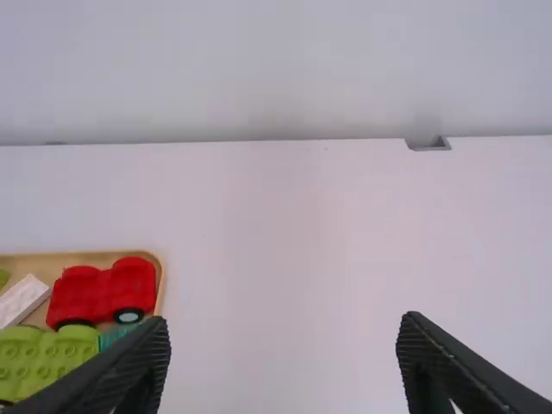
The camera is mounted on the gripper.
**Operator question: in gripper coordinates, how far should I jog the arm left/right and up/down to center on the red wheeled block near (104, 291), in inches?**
To center the red wheeled block near (104, 291) on the tool axis, the gripper moves 6.7 in to the left and 5.3 in down.

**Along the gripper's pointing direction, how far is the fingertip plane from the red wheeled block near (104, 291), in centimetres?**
The approach depth from the fingertips to the red wheeled block near (104, 291) is about 17.9 cm.

